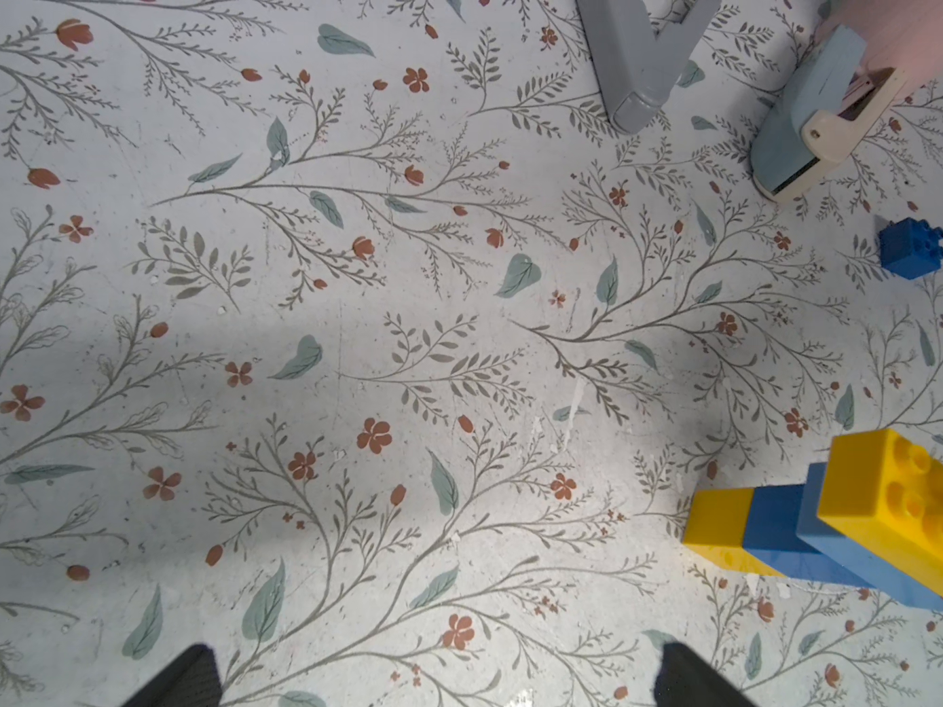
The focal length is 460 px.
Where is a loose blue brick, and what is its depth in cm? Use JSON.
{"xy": [910, 248], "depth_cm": 34.3}
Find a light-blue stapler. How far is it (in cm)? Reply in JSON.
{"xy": [805, 133], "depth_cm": 29.9}
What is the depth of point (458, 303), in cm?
25.1
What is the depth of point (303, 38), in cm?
25.6
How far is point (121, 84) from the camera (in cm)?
22.4
